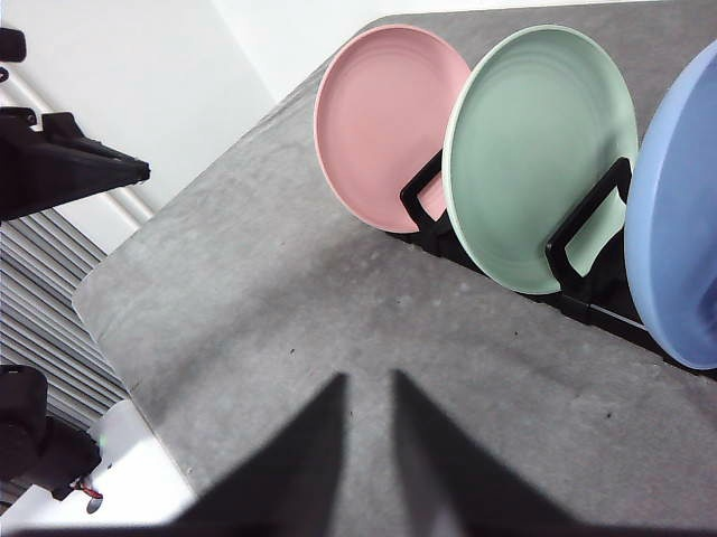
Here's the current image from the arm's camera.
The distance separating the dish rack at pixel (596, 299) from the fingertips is 323mm.
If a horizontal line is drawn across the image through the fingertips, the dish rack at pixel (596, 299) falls above it.
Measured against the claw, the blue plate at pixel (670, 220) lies right.
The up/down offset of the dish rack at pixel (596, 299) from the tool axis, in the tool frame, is 94mm down.
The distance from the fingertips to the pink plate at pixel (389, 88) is 443mm.
